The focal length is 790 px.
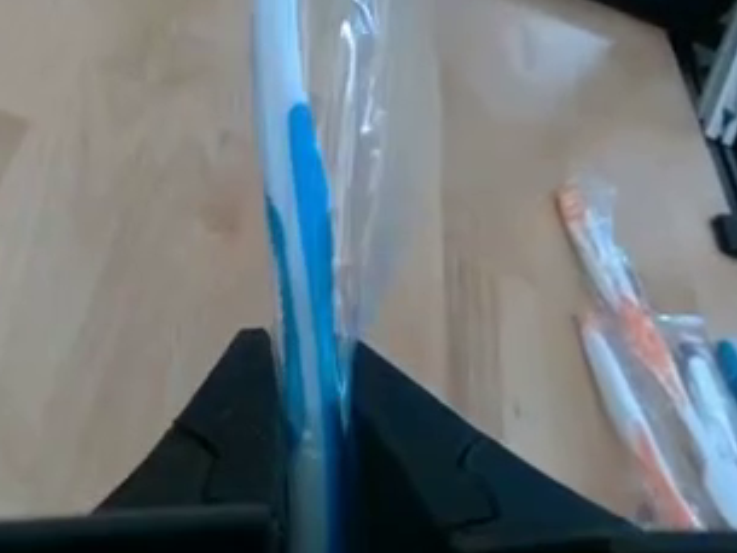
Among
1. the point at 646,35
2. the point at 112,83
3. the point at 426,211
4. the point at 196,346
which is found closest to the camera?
the point at 196,346

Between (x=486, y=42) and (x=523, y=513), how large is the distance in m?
0.45

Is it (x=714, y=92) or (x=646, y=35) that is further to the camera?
(x=646, y=35)

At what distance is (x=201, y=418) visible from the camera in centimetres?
7.8

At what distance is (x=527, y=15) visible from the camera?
1.700 feet

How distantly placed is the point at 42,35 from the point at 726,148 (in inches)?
16.38

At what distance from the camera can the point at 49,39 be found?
1.060 ft

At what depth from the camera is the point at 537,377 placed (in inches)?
13.43

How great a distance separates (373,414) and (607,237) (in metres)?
0.34

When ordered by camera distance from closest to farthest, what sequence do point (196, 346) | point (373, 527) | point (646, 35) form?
point (373, 527)
point (196, 346)
point (646, 35)

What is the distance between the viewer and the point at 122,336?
0.862 feet

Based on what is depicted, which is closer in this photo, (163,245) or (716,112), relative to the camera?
(163,245)

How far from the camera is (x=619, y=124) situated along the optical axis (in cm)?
48.8

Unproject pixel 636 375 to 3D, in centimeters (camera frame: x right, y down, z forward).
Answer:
(11.4, 4.2, 36.9)

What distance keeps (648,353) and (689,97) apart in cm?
24.0

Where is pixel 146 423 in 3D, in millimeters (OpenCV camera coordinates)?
(-73, 48, 250)

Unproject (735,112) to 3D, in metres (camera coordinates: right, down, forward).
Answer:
(0.226, -0.104, 0.529)

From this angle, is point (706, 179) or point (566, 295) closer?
point (566, 295)

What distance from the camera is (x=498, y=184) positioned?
1.325 ft

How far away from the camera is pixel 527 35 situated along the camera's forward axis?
503mm

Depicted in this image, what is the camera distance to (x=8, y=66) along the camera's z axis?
0.30 m

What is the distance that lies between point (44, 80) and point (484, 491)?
0.980ft

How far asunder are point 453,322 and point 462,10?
23.7 cm
